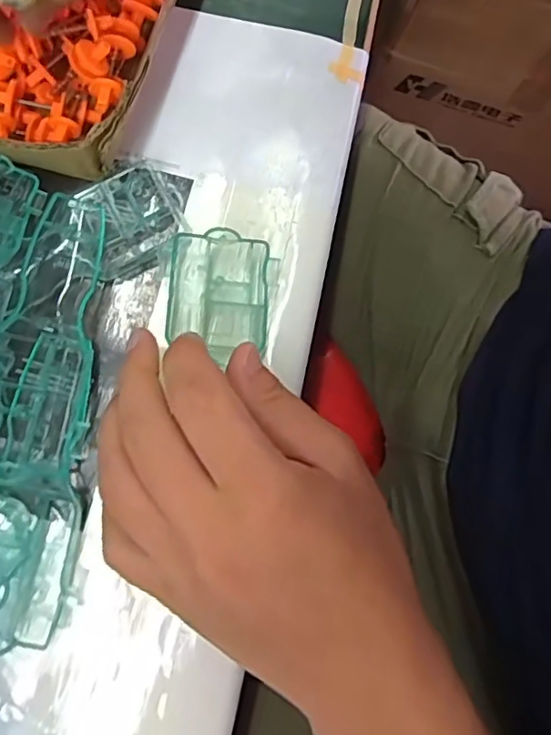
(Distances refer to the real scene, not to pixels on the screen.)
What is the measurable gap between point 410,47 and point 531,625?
628mm

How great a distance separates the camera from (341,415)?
537 mm

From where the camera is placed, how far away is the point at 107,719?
11.25 inches

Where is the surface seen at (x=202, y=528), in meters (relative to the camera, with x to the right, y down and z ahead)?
(-0.027, 0.048, 0.218)

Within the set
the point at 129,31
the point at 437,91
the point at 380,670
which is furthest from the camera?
the point at 437,91

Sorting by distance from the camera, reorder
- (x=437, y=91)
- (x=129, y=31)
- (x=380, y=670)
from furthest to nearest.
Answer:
(x=437, y=91)
(x=129, y=31)
(x=380, y=670)

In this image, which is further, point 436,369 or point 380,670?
point 436,369

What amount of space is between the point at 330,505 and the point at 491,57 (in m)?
0.66

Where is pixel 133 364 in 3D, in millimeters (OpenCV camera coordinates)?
(-59, -6, 237)

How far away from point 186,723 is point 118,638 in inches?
1.62

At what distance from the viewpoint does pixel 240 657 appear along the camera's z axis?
24.6 centimetres

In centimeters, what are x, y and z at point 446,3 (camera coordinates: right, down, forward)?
(20.9, -43.1, 58.5)

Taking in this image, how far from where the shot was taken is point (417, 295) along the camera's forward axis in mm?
459

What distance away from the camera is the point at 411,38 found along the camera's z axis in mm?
653

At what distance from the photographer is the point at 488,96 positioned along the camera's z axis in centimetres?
72.5

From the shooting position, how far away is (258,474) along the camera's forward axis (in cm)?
21.0

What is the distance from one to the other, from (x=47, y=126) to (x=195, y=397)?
17.7cm

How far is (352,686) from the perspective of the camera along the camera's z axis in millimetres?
227

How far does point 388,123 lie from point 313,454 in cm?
34.9

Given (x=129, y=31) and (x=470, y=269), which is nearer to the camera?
(x=129, y=31)

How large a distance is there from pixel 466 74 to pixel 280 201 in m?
0.55

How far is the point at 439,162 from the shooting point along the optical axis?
0.46 meters

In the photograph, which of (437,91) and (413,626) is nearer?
(413,626)
